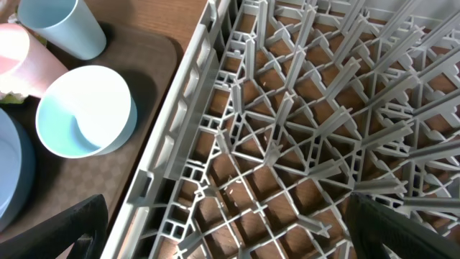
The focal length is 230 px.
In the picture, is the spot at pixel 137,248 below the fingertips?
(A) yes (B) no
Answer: A
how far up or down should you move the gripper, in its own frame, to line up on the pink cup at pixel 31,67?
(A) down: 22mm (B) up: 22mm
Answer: B
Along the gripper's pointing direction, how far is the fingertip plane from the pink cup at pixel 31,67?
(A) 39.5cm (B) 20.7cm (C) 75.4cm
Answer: B
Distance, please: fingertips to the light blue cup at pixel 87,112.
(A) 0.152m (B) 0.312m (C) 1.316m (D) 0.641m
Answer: B
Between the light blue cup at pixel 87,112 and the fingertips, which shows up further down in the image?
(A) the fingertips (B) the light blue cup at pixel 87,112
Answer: A
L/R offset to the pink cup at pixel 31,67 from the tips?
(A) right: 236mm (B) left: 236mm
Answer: B
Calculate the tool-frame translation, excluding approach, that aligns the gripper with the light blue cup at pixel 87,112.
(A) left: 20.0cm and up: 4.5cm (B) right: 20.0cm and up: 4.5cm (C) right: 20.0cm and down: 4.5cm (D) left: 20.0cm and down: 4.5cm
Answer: D
